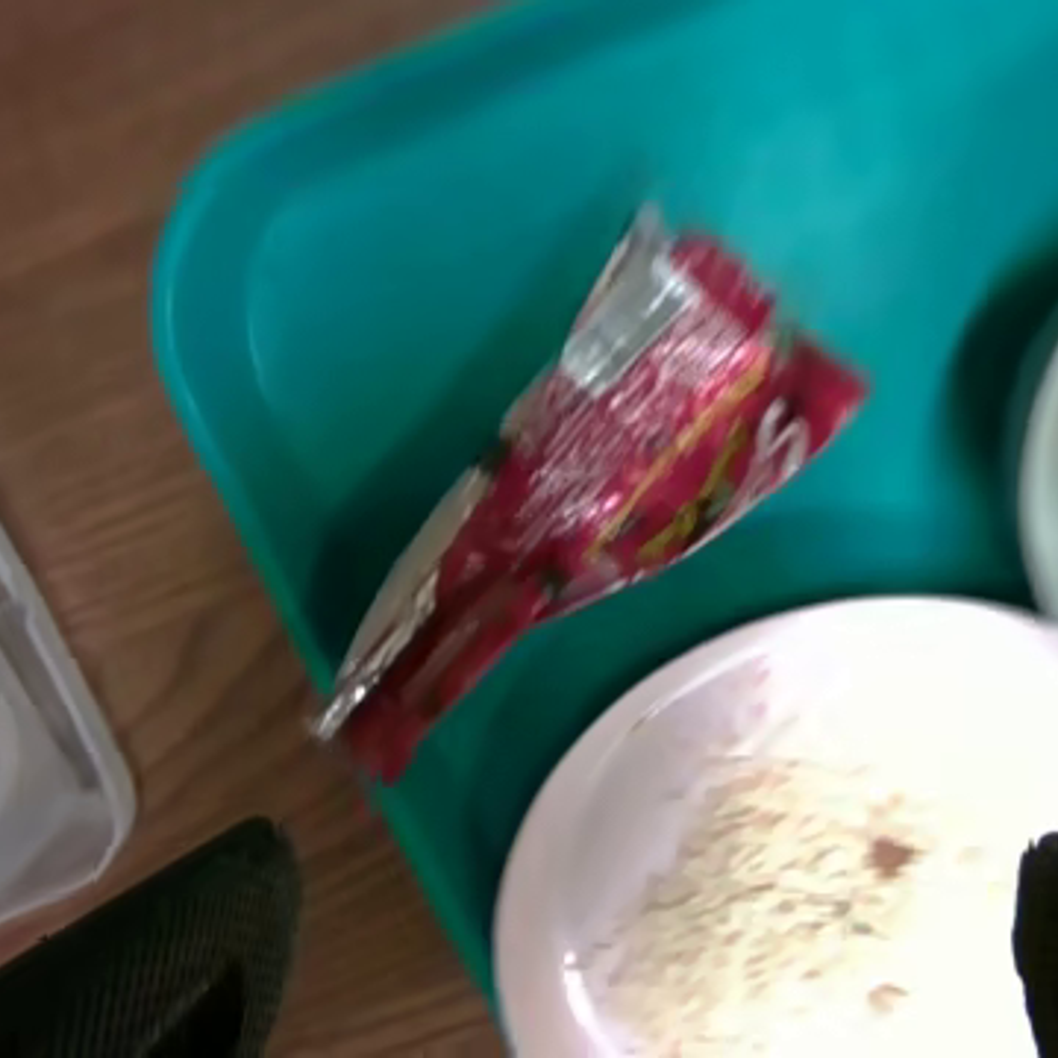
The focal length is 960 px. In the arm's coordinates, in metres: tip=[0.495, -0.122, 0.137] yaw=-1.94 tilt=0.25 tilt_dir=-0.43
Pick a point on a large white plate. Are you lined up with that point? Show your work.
Large white plate: at (897, 733)
Going straight down, the gripper lands at: (649, 573)
Error right in the image ~ 0.062 m
Error up in the image ~ -0.043 m
Image right, in the arm's axes = (cos(yaw), sin(yaw)) = (cos(-1.94), sin(-1.94)) = (-0.361, -0.933)
Image up, in the arm's axes = (-sin(yaw), cos(yaw)) = (0.933, -0.361)
Move = error right * image right + error up * image up = 0.062 * (-0.361, -0.933) + (-0.043) * (0.933, -0.361) = (-0.063, -0.042) m
New position = tip + move = (0.495, -0.122) + (-0.063, -0.042) = (0.432, -0.164) m
Length of the move = sqrt((-0.063)**2 + (-0.042)**2) = 0.076 m
Lined up (within 0.02 m)? 0.076 >= 0.02, so no
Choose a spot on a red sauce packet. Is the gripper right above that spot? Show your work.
Red sauce packet: at (598, 468)
Going straight down, the gripper lands at: (649, 573)
Error right in the image ~ -0.011 m
Error up in the image ~ 0.024 m
Image right, in the arm's axes = (cos(yaw), sin(yaw)) = (cos(-1.94), sin(-1.94)) = (-0.361, -0.933)
Image up, in the arm's axes = (-sin(yaw), cos(yaw)) = (0.933, -0.361)
Move = error right * image right + error up * image up = -0.011 * (-0.361, -0.933) + 0.024 * (0.933, -0.361) = (0.026, 0.002) m
New position = tip + move = (0.495, -0.122) + (0.026, 0.002) = (0.521, -0.120) m
Length of the move = sqrt(0.026**2 + 0.002**2) = 0.026 m
Lined up (within 0.02 m)? 0.026 >= 0.02, so no
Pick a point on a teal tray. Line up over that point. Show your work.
Teal tray: at (897, 148)
Going straight down, the gripper lands at: (649, 573)
Error right in the image ~ 0.055 m
Error up in the image ~ 0.093 m
Image right, in the arm's axes = (cos(yaw), sin(yaw)) = (cos(-1.94), sin(-1.94)) = (-0.361, -0.933)
Image up, in the arm's axes = (-sin(yaw), cos(yaw)) = (0.933, -0.361)
Move = error right * image right + error up * image up = 0.055 * (-0.361, -0.933) + 0.093 * (0.933, -0.361) = (0.067, -0.085) m
New position = tip + move = (0.495, -0.122) + (0.067, -0.085) = (0.562, -0.207) m
Length of the move = sqrt(0.067**2 + (-0.085)**2) = 0.108 m
Lined up before moving (within 0.02 m)? 0.108 >= 0.02, so no
